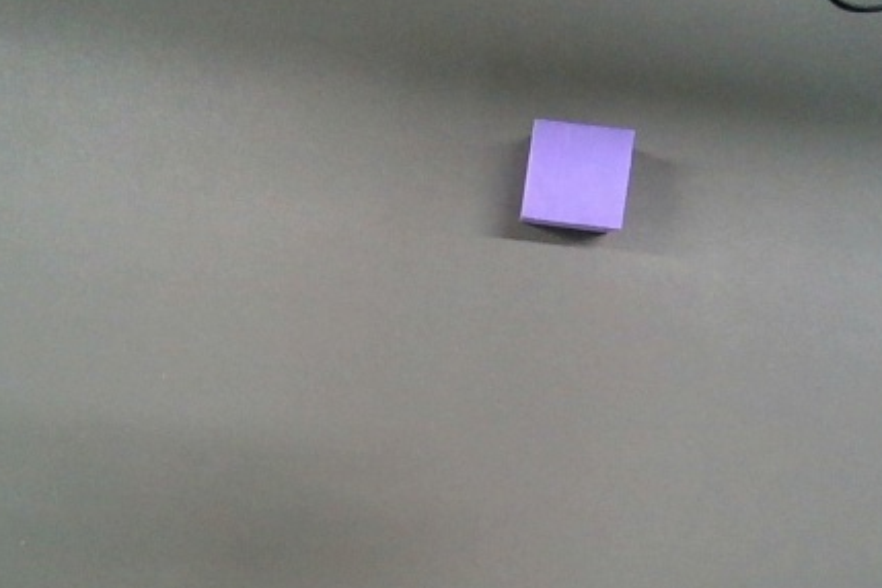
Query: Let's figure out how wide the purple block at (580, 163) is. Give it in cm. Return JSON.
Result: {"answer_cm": 6.2}
